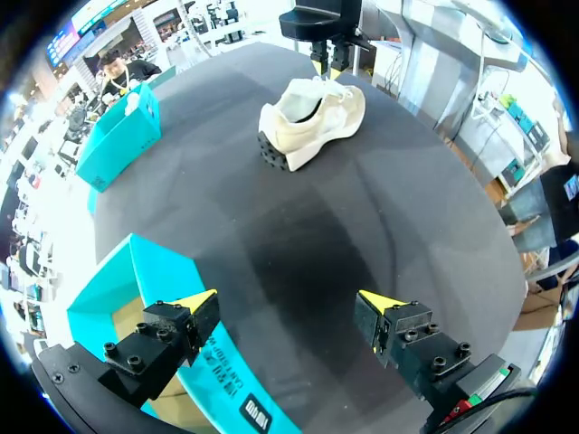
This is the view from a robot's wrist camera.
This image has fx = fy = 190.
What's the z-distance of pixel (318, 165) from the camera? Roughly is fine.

343mm, roughly.

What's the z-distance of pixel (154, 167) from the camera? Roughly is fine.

399mm, roughly.

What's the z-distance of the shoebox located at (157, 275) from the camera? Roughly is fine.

181mm, roughly.

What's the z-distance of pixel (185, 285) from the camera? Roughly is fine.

229mm, roughly.

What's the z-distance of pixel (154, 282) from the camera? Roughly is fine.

166mm, roughly.

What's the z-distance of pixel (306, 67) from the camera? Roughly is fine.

521mm, roughly.

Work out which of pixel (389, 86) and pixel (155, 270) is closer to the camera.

It looks like pixel (155, 270) is nearer.

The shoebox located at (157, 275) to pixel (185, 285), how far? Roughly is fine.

Close to 55mm.

